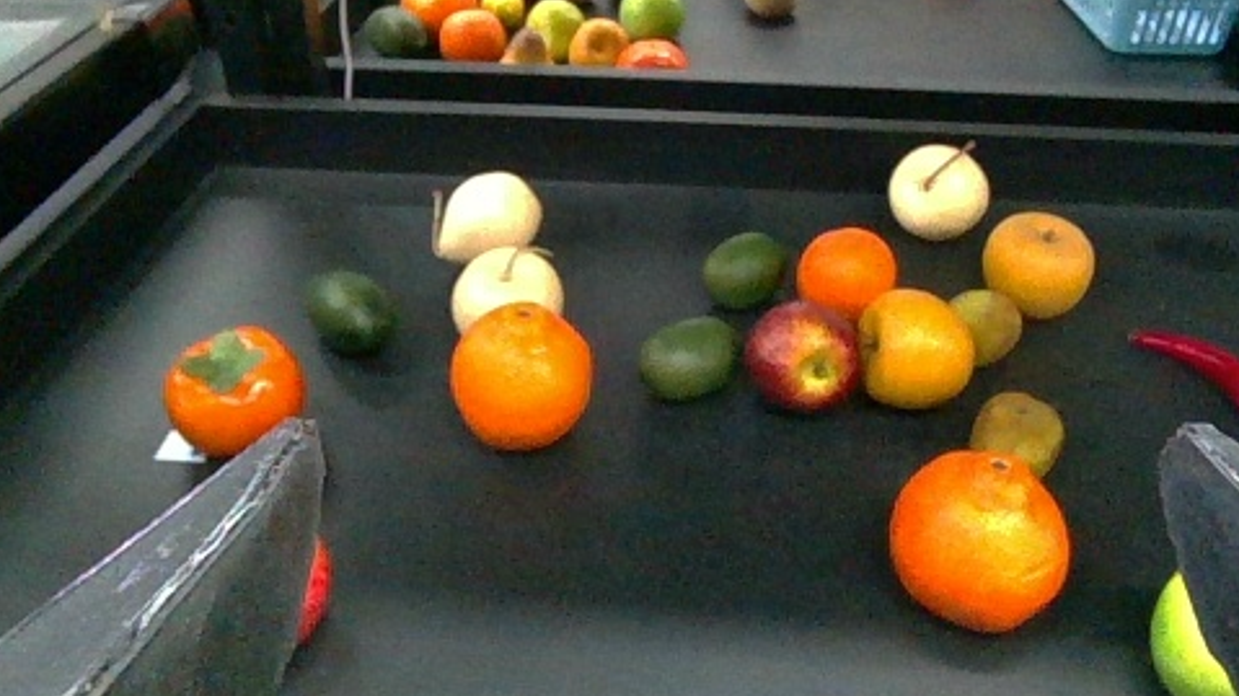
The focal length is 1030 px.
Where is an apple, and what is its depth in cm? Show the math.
Position in the image: (800, 353)
Endpoints: (743, 357), (860, 357)
Span in the image = 860 - 743 = 117 px
Real span: about 8.4 cm
Distance = focal length * real span / span in the image = 1030 * 8.4 / 117 = 73.9 cm
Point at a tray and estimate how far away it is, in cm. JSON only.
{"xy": [572, 632], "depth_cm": 60.0}
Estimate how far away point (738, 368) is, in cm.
80.0
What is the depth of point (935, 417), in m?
0.754
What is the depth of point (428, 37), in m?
1.383
